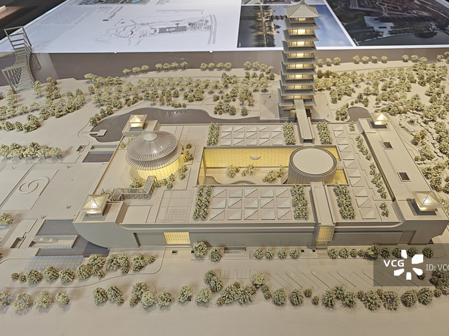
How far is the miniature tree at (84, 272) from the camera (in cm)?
86.6
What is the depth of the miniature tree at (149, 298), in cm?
80.9
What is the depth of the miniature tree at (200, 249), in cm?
91.9
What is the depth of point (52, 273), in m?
0.850
